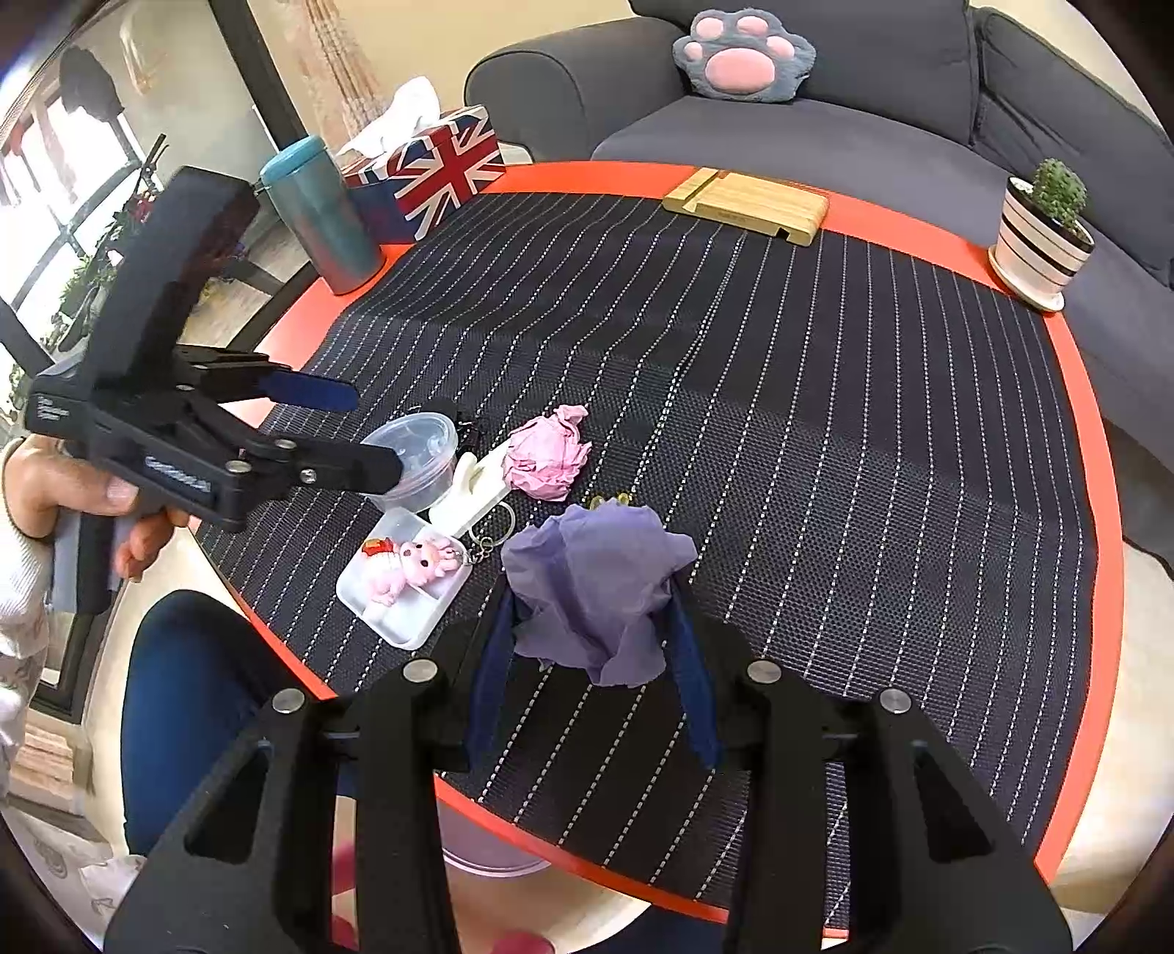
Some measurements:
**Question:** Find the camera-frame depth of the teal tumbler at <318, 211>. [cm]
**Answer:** 29.3cm

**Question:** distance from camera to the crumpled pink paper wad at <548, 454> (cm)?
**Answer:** 18.9cm

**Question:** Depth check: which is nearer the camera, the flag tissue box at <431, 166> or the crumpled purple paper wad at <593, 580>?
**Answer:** the crumpled purple paper wad

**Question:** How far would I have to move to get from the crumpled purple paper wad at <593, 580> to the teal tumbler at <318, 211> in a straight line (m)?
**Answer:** 0.394m

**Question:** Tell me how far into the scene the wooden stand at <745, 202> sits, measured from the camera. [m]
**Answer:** 0.300m

